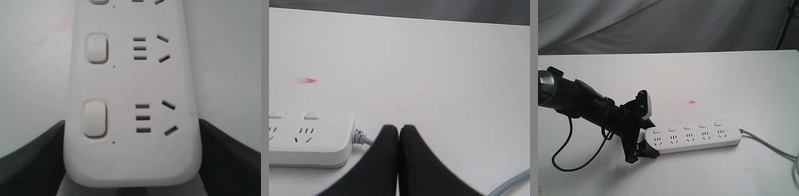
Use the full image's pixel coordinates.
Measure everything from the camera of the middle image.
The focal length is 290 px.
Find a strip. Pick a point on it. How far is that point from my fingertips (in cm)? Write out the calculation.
Where the fingertips would meet: at (398, 161), depth ≈ 12.0 cm
Strip: at (277, 136), depth ≈ 31.9 cm
Forward = object depth − fingertip depth = 31.9 − 12.0 = 19.9 cm
Right of the fingertips ≈ -12.9 cm
Down from the fingertips ≈ 2.8 cm
Straight-line distance = √(forward² + right² + down²) = √(19.9² + (-12.9)² + 2.8²) = 23.9 cm
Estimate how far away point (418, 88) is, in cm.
45.1
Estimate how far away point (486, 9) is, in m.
1.16
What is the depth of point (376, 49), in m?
0.55
